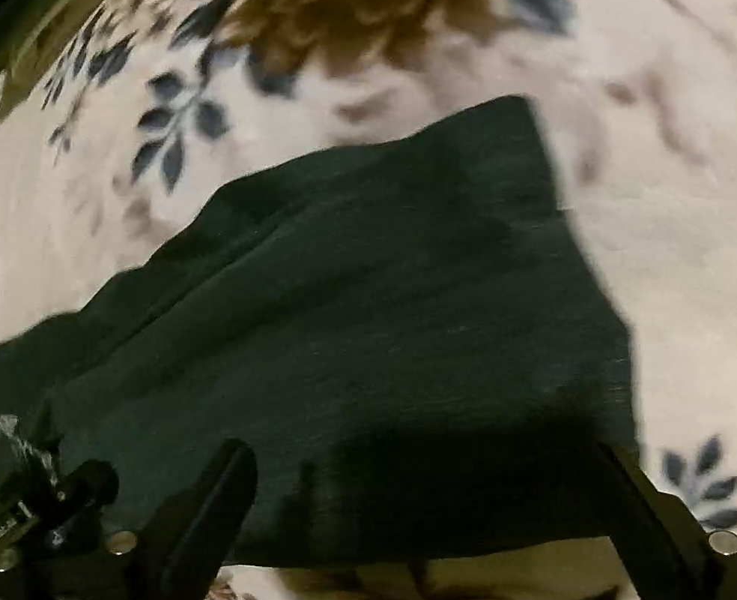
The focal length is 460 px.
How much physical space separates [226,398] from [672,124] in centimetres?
19.5

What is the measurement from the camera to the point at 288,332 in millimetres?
165

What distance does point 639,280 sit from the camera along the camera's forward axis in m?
0.135

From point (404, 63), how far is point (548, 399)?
0.131 metres

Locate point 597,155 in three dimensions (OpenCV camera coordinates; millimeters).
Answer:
(75, -49, 136)

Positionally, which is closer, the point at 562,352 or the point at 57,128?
the point at 562,352

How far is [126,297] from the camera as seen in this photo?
0.648 ft

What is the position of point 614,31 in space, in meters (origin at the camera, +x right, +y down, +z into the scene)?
(0.085, -0.099, 0.128)

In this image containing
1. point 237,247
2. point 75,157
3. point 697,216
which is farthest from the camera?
point 75,157

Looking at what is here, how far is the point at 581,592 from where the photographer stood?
14.3 centimetres

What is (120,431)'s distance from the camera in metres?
0.202

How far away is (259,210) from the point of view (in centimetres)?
17.3

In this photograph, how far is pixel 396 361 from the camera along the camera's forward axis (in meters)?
0.151

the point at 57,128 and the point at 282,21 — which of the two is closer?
the point at 282,21

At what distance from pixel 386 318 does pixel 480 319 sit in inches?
1.22

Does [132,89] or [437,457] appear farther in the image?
[132,89]

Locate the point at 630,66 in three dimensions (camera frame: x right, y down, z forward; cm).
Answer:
(8.9, -8.4, 12.7)

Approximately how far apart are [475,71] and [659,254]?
0.091 metres

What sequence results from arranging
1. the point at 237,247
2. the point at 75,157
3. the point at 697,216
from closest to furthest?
the point at 697,216
the point at 237,247
the point at 75,157

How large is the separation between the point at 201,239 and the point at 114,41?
18.4 cm

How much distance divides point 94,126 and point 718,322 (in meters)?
0.329

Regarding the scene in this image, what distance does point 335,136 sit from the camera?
170mm

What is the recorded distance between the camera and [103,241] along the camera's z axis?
0.223 metres
